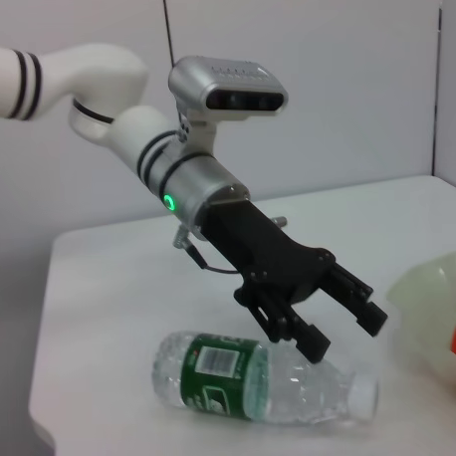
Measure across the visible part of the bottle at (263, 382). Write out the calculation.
Actual size ≈ 18.0 cm
Edge pixels: (153, 365), (377, 400)
Size in the image = √((377 - 153)² + (400 - 365)²) = 227 px
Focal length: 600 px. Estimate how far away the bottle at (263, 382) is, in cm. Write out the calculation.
Depth = focal length · actual size / size in the image = 600 · 18.0 / 227 = 47.6 cm
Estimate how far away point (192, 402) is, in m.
0.478
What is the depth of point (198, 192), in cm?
48.1
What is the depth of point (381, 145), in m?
0.965
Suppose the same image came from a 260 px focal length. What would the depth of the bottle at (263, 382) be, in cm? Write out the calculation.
Depth = focal length · actual size / size in the image = 260 · 18.0 / 227 = 20.6 cm
